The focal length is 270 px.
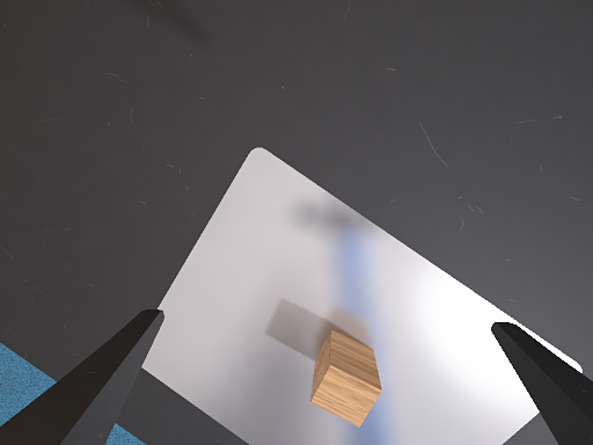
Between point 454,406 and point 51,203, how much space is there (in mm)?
446

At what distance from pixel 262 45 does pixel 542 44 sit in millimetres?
209

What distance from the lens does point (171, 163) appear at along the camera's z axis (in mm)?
253

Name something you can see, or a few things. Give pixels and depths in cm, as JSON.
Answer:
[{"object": "block", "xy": [345, 379], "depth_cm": 20.9}]

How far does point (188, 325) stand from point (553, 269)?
0.334 m

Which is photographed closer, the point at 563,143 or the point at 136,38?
the point at 563,143

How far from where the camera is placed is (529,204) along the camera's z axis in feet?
0.704

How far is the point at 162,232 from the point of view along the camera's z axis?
0.874 feet

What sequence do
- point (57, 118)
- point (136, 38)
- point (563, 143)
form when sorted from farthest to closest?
point (57, 118) > point (136, 38) > point (563, 143)

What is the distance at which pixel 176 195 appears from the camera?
257 millimetres

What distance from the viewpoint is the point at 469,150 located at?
0.214 m

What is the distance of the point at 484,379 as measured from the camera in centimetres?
24.4

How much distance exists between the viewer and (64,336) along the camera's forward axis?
307 mm

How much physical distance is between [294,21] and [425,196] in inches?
6.98

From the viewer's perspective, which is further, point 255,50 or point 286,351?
point 286,351

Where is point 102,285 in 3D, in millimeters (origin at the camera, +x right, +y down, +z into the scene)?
(-207, 67, 288)

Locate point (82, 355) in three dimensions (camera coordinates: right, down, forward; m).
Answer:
(-0.244, 0.151, 0.308)

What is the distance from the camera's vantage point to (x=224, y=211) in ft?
0.829
